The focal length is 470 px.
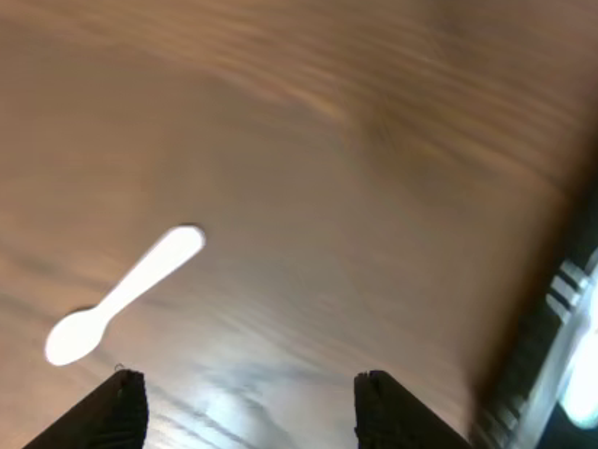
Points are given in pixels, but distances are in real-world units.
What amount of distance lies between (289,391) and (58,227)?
9.16 inches

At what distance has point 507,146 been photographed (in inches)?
14.55

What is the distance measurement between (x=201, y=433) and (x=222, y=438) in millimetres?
18

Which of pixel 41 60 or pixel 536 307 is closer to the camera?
pixel 536 307

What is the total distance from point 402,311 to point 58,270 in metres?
0.280

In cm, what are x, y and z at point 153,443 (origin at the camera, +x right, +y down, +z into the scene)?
(-11.7, 17.6, 36.3)

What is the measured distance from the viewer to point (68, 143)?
0.382 m

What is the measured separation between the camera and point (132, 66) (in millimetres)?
384

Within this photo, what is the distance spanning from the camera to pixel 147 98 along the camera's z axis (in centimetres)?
38.2

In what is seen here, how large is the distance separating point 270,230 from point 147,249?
102 millimetres

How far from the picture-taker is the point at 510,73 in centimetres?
37.3

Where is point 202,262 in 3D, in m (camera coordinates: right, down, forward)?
(-0.078, 0.030, 0.371)

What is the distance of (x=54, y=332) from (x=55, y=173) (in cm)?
13.4

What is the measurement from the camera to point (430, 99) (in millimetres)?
374

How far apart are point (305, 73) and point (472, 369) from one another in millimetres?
257

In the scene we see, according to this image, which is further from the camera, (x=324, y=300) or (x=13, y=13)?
(x=13, y=13)

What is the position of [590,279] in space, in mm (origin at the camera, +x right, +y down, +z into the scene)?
(205, 39, 359)

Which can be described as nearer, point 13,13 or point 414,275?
point 414,275

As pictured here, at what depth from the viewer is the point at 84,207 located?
0.378 metres

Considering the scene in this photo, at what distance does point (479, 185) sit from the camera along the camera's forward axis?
36.8cm

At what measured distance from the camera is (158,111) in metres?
0.381
